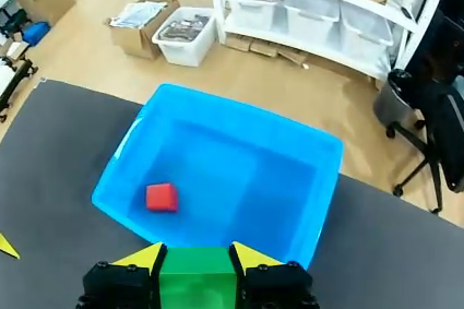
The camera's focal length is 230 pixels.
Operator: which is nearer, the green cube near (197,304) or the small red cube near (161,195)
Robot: Looks like the green cube.
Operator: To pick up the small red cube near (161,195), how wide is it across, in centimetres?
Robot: Best guess: 3.4 cm.
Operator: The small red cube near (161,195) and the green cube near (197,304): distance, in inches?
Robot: Straight line: 7.0 in.
